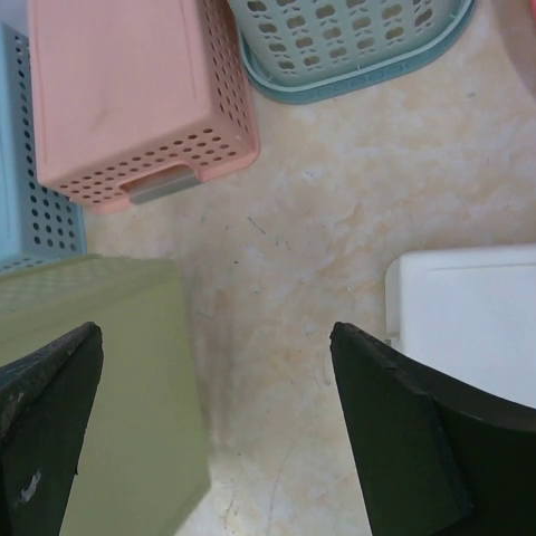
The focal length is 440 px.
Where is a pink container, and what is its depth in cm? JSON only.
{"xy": [144, 99], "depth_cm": 37.0}
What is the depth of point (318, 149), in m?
0.389
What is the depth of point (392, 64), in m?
0.360
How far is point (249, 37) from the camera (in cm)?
35.5
